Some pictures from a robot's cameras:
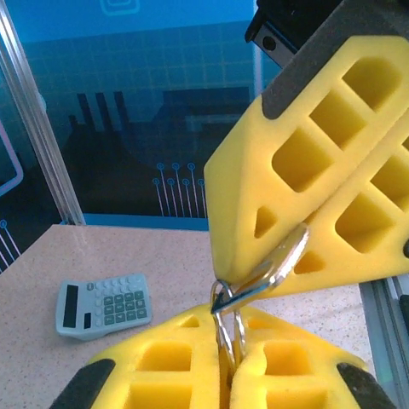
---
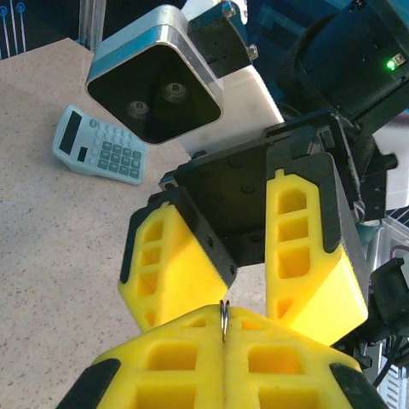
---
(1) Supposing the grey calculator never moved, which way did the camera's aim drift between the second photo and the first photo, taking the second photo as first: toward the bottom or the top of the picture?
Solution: the top
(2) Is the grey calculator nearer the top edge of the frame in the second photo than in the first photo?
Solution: yes
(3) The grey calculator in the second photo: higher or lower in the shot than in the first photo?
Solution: higher
